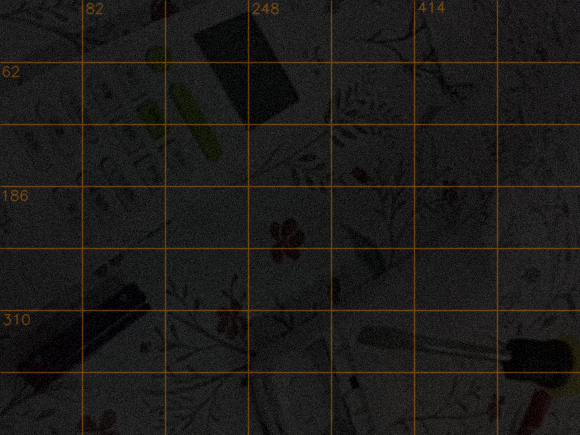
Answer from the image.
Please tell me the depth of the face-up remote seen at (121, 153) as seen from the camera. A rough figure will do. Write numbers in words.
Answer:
One hundred forty millimetres
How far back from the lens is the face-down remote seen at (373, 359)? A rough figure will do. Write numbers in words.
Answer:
One hundred eighty-six millimetres
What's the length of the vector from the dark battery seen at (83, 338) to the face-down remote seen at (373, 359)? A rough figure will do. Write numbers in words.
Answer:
One hundred four millimetres
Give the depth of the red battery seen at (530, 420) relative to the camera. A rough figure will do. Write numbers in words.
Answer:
Two hundred seventy-eight millimetres
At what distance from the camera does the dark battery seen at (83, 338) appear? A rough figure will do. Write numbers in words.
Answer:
One hundred thirty-six millimetres
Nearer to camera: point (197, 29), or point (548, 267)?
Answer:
Point (197, 29)
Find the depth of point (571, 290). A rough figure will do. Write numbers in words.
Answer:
Three hundred thirty-two millimetres
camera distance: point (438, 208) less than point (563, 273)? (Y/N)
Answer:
Y
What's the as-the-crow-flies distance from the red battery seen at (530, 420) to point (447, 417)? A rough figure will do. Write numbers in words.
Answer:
Eighty-four millimetres
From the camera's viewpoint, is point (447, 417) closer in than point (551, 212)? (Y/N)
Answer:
Y
